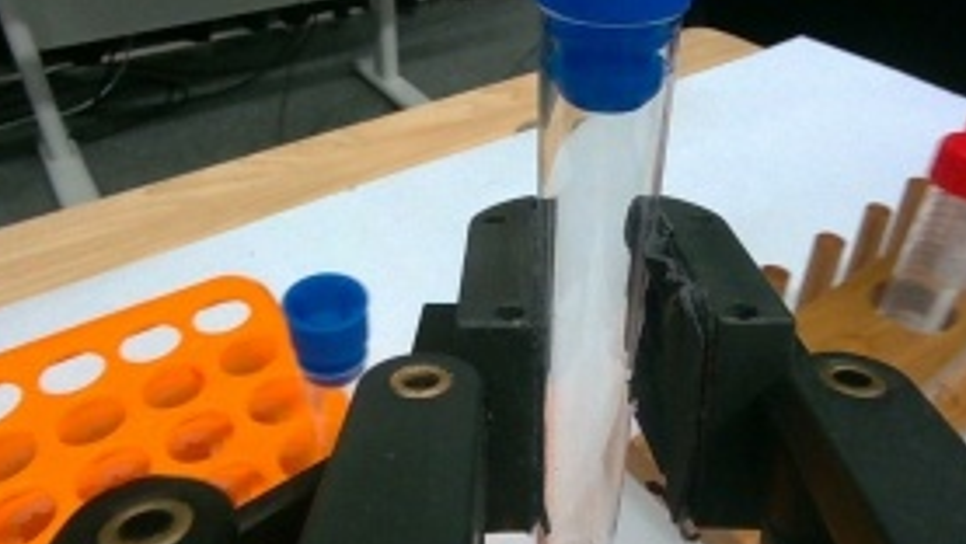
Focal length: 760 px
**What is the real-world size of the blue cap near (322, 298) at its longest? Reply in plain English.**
That's around 2.2 centimetres.

